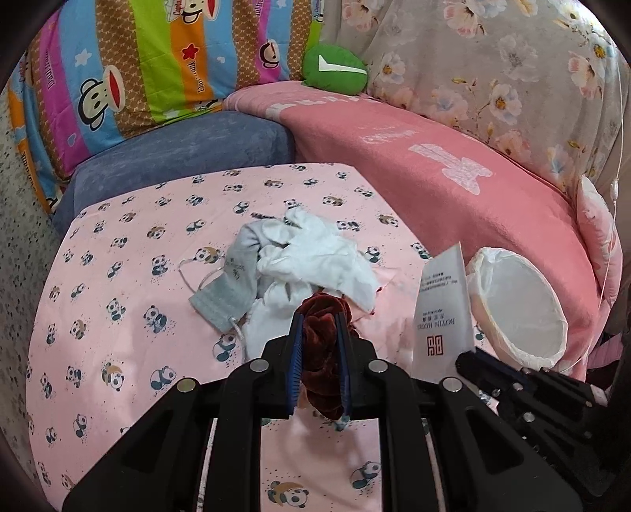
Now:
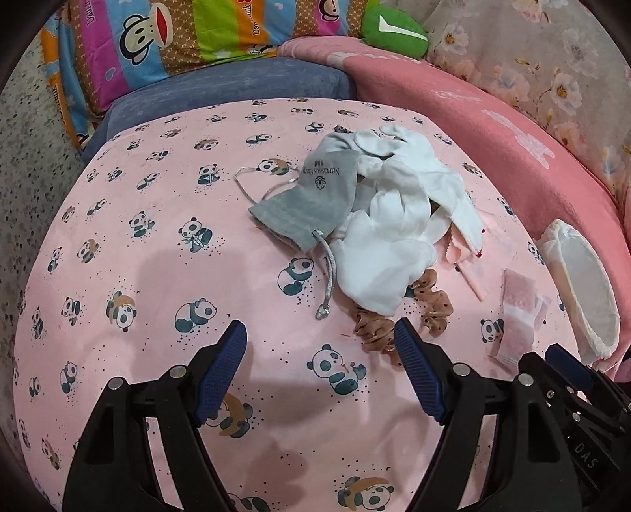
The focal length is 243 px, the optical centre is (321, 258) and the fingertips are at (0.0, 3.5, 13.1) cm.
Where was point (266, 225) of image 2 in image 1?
[200, 313]
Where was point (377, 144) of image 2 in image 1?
[280, 232]
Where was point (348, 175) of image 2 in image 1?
[250, 272]
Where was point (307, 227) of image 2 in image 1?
[225, 315]
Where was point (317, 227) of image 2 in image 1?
[232, 314]
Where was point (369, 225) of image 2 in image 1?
[265, 311]
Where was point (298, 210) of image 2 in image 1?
[221, 299]
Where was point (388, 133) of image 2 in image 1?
[290, 219]
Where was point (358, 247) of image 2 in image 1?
[258, 328]
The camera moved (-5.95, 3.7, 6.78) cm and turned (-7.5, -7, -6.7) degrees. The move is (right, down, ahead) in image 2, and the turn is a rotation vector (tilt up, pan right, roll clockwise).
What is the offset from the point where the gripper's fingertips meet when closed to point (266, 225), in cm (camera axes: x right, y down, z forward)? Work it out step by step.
Same point in image 1: (200, 313)
Lens distortion: too large to triangulate
Depth ≈ 17.7 cm
Right of the camera = (x - centre x) · depth / focal length = (266 - 321) · 17.7 / 243 = -4.0 cm
Down from the camera = (y - centre y) · depth / focal length = (225 - 258) · 17.7 / 243 = -2.4 cm
From the fingertips = (right, down, depth) - fingertips = (-4.0, -2.4, 17.7) - (0.0, 3.5, 13.1) = (-4.0, -5.9, 4.6) cm
Between the fingers? no
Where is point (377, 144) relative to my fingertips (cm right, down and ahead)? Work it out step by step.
Same point in image 1: (280, 232)
Lens distortion: too large to triangulate
Depth ≈ 20.4 cm
Right of the camera ≈ 5.2 cm
Down from the camera ≈ -10.6 cm
From the fingertips = (right, down, depth) - fingertips = (5.2, -10.6, 20.4) - (0.0, 3.5, 13.1) = (5.2, -14.1, 7.3) cm
Between the fingers? no
